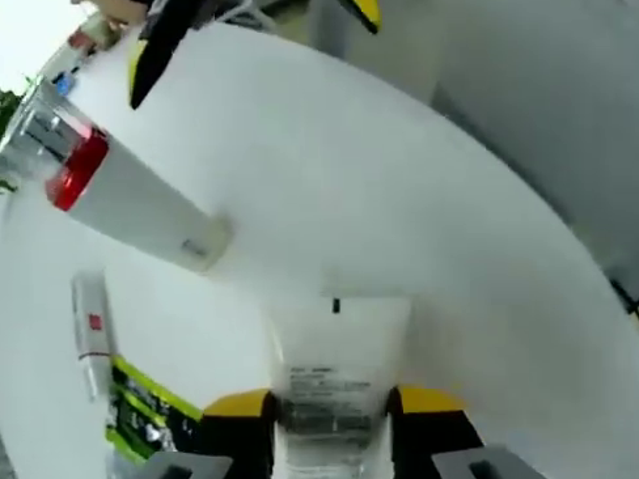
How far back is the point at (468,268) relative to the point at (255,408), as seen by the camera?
0.082 m
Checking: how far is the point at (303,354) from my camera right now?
0.103 m
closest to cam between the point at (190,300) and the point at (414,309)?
the point at (414,309)
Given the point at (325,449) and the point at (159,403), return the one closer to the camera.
the point at (325,449)
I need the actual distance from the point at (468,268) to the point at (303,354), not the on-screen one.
0.122 m
